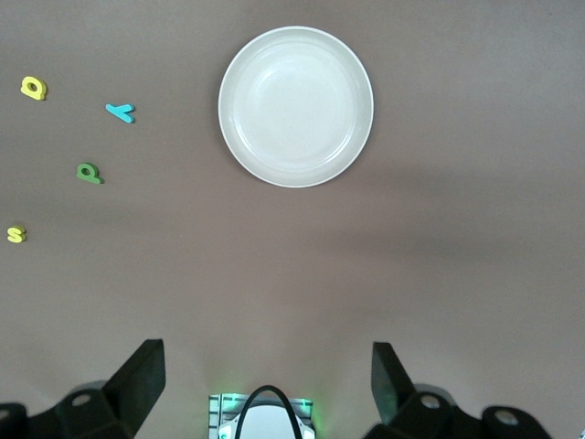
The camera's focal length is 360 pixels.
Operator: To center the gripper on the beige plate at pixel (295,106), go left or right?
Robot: Right
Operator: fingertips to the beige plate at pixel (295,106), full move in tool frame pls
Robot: 15 millimetres right, 174 millimetres up, 325 millimetres forward
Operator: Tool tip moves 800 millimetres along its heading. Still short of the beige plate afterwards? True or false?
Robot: False
